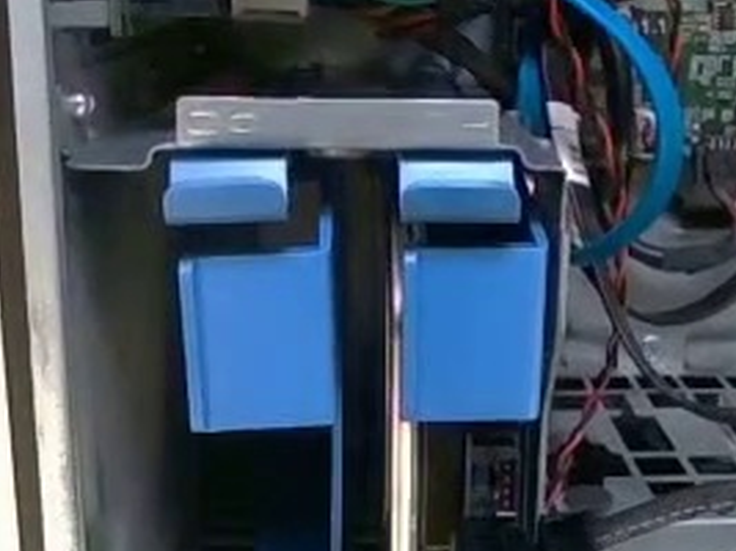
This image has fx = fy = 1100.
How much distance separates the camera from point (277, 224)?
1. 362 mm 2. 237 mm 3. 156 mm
3
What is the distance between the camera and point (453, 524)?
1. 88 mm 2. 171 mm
2
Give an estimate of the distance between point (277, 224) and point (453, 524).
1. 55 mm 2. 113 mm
1
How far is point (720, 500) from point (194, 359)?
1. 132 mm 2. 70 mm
1
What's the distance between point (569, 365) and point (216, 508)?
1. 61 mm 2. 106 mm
2
